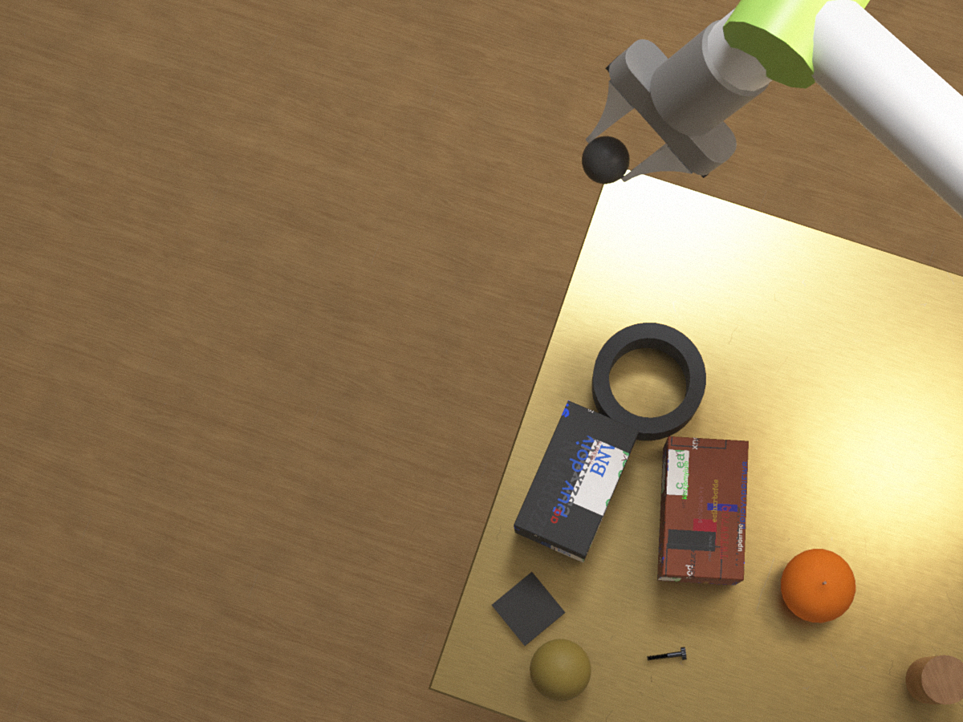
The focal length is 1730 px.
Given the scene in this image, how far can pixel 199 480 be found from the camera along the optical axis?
2606 mm

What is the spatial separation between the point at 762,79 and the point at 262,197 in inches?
60.06

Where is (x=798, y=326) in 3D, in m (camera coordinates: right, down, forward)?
(0.307, -0.033, 1.678)

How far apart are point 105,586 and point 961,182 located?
5.734 feet

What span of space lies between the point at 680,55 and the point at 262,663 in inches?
58.93

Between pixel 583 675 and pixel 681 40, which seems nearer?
pixel 583 675

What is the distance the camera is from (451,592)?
2560 mm

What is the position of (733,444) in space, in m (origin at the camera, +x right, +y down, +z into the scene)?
(0.230, 0.076, 1.583)

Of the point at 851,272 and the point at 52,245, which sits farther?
the point at 52,245

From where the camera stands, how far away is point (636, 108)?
135.1cm

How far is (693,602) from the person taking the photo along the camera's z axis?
5.351ft

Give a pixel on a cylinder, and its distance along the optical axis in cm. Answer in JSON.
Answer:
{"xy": [936, 679], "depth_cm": 154.1}

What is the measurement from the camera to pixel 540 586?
1631 mm

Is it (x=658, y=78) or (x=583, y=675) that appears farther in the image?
(x=583, y=675)

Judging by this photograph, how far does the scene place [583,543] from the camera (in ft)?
5.147

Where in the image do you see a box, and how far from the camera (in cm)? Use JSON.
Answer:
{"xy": [575, 480], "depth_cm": 158.0}

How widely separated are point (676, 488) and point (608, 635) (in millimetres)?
162

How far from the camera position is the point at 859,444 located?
5.425 feet

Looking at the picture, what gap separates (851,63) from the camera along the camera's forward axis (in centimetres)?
117.8
